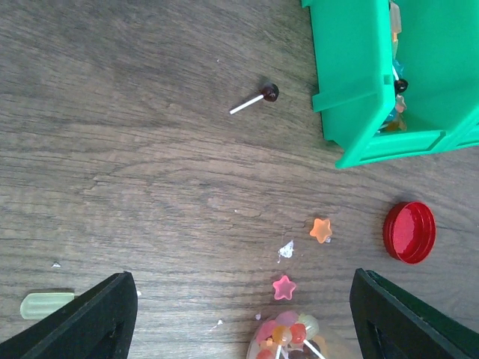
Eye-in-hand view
Which way, left or right, should the green bin at (438, 50) be dragged across the image to reach the pink star at (283, 287)?
left
Toward which side of the frame must the orange star at (322, 231) be moved to get to the green bin at (438, 50)? Say left or right.
right
Should the pink star at (283, 287) go down or up in the frame in order to reach the green bin at (438, 50)?
up
